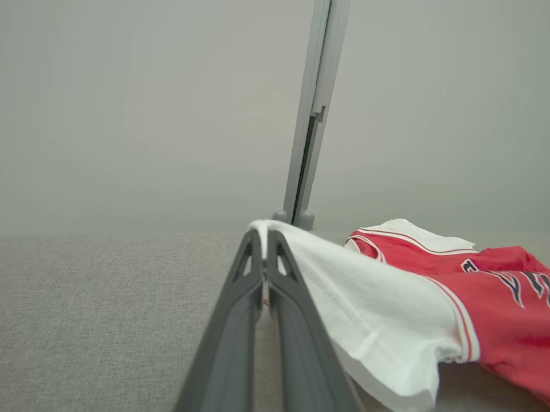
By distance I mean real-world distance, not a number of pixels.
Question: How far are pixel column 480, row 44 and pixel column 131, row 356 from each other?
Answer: 85.5 centimetres

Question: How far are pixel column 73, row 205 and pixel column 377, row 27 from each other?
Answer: 75.4 centimetres

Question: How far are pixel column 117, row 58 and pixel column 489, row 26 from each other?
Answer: 77.8 centimetres

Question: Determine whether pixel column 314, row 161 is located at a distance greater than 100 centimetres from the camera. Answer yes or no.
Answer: no

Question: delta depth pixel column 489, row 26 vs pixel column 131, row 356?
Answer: 41.9 centimetres

